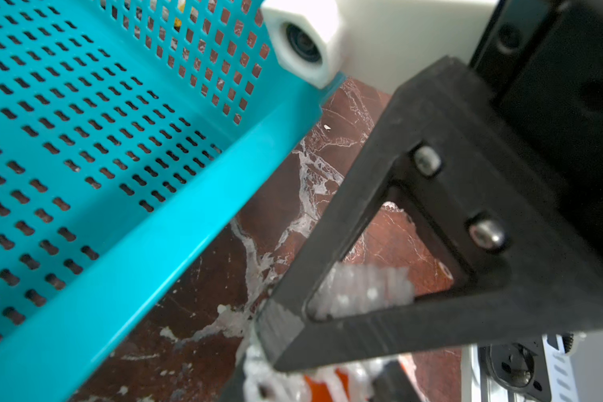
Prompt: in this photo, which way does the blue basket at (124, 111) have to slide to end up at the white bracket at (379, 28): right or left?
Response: right

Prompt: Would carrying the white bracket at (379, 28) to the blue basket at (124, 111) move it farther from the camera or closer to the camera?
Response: farther

